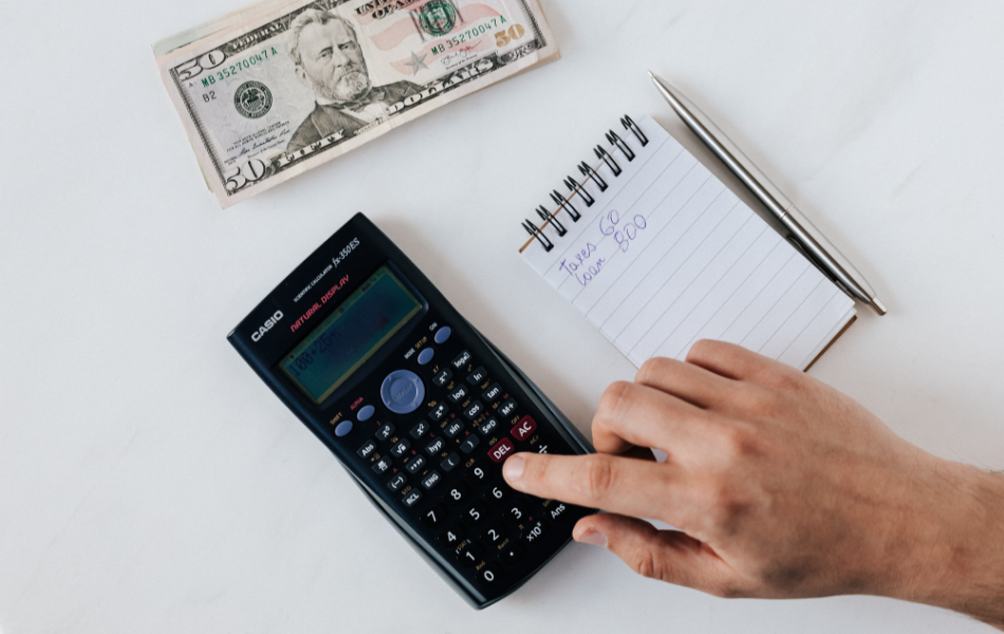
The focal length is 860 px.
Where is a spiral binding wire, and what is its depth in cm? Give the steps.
Position in the image: (581, 188)
Edges: (521, 252), (637, 125)
Span in pixels = √((637 - 521)² + (252 - 125)²) = 172 px
True span ≈ 7.3 cm
Distance = focal length · true span / span in pixels = 860 · 7.3 / 172 = 36.5 cm
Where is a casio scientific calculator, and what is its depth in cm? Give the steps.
Position in the image: (414, 410)
Edges: (300, 267), (541, 565)
Span in pixels = √((541 - 300)² + (565 - 267)²) = 383 px
True span ≈ 15.7 cm
Distance = focal length · true span / span in pixels = 860 · 15.7 / 383 = 35.3 cm
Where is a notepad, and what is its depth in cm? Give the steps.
Position in the image: (681, 260)
Edges: (554, 197), (839, 333)
Span in pixels = √((839 - 554)² + (333 - 197)²) = 316 px
True span ≈ 13.3 cm
Distance = focal length · true span / span in pixels = 860 · 13.3 / 316 = 36.2 cm
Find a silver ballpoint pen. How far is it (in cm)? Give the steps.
Position in the image: (774, 200)
Edges: (649, 73), (884, 314)
Span in pixels = √((884 - 649)² + (314 - 73)²) = 337 px
True span ≈ 14.1 cm
Distance = focal length · true span / span in pixels = 860 · 14.1 / 337 = 36.0 cm
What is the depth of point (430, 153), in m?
0.38
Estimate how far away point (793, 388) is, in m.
0.32
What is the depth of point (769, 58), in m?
0.37
